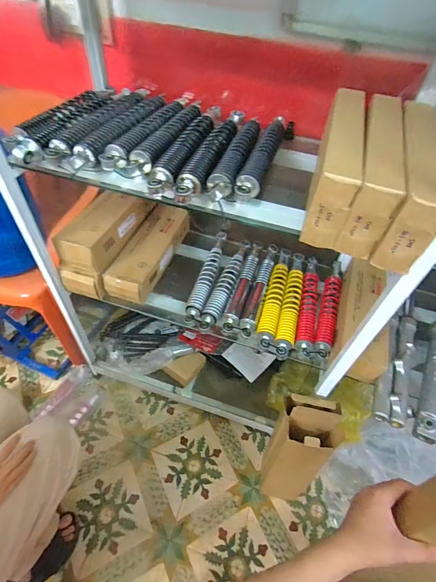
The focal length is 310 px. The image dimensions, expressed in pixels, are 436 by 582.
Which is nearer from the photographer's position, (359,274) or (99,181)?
(99,181)

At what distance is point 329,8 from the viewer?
2.028 ft

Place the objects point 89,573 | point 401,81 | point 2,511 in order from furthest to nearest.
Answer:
point 89,573
point 401,81
point 2,511

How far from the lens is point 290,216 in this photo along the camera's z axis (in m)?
0.534

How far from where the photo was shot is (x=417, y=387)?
70.2cm

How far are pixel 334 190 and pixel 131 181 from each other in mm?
380

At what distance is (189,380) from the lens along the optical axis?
1085 mm

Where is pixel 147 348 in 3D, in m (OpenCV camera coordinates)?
(-0.248, 0.200, 1.099)

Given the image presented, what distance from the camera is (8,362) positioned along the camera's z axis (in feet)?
3.945

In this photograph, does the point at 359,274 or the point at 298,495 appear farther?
the point at 298,495

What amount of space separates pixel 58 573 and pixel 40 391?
542mm

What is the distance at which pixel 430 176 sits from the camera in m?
0.412

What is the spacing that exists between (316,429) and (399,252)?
51.3cm

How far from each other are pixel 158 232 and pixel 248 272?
27.8cm

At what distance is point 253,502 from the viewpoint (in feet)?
3.136

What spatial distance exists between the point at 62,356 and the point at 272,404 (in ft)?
2.685

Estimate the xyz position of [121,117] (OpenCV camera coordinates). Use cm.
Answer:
(-19.7, -35.3, 64.0)

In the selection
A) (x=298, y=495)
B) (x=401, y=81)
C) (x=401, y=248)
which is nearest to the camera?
(x=401, y=248)

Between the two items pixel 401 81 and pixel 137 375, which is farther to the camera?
pixel 137 375

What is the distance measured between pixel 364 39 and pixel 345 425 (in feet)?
3.008

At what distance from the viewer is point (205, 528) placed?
0.910 metres

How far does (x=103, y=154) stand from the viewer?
0.560 m

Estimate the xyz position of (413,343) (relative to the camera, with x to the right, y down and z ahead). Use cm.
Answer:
(47.5, 12.6, 76.2)
